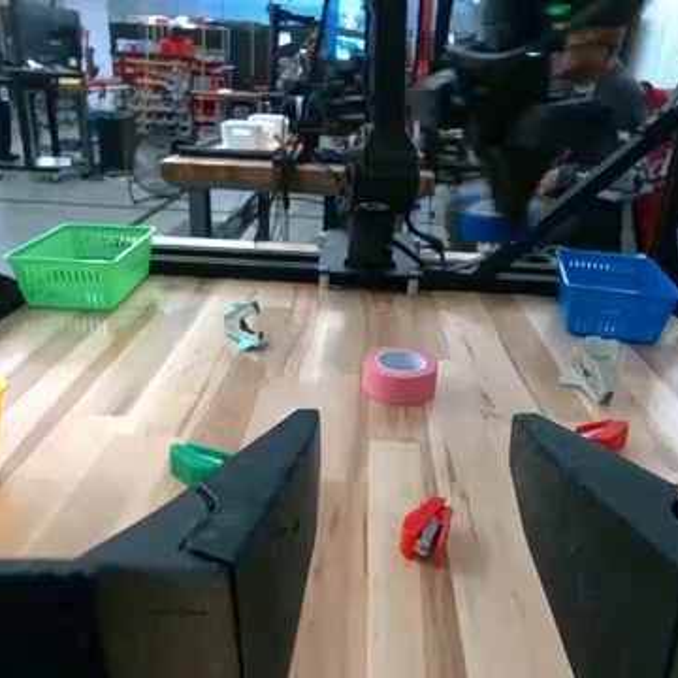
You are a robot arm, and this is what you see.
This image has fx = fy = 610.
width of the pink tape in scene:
5.9 centimeters
